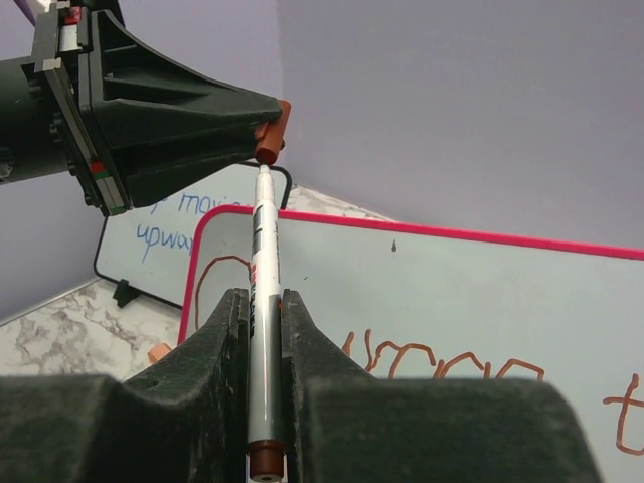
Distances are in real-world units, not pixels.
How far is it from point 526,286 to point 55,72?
0.263 metres

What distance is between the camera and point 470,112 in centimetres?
64.5

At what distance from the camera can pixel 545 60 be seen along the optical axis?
1.824 ft

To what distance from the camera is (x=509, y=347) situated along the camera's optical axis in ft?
0.869

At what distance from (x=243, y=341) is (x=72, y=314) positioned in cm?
60.7

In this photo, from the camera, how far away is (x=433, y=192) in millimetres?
742

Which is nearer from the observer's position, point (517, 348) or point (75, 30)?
point (75, 30)

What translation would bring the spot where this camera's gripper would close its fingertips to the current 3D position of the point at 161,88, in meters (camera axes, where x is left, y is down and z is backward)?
(0.056, -0.091, -0.048)

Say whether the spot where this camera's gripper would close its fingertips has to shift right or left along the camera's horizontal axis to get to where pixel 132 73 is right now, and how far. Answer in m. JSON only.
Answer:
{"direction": "left", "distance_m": 0.076}

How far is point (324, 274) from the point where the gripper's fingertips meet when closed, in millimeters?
145

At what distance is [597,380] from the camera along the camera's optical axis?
0.254 m

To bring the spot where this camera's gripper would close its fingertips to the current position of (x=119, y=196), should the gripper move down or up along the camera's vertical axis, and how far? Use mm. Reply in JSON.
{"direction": "up", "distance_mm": 42}

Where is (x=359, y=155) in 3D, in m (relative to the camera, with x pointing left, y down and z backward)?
(-0.068, -0.159, -0.817)

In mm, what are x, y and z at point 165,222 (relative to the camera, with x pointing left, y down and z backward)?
(220, -26, -596)

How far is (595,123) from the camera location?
1.804 ft

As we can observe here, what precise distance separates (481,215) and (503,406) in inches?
27.92

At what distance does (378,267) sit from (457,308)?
0.175 feet

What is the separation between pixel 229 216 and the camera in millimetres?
310

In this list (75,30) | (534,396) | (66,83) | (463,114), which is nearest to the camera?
(534,396)

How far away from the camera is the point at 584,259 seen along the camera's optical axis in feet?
0.859

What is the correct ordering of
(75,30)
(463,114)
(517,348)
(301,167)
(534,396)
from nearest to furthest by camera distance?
(534,396) < (75,30) < (517,348) < (463,114) < (301,167)

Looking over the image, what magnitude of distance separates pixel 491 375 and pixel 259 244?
18.4cm

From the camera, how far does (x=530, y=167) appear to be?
620mm

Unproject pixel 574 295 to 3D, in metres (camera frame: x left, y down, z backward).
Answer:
(-0.143, 0.031, -0.261)

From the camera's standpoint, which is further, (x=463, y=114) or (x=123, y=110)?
(x=463, y=114)

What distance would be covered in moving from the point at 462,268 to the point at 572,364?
3.11 inches

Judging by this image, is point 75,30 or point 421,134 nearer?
point 75,30
